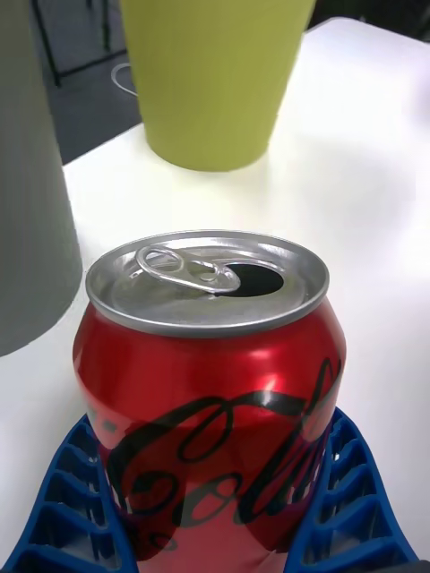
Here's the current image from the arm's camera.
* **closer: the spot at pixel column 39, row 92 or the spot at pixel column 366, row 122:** The spot at pixel column 39, row 92.
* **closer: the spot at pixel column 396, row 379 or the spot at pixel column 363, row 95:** The spot at pixel column 396, row 379.
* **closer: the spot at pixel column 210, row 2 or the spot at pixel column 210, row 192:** The spot at pixel column 210, row 2.
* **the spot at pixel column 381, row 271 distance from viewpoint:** 34 centimetres.
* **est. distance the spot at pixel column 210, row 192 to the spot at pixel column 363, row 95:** 35 centimetres.
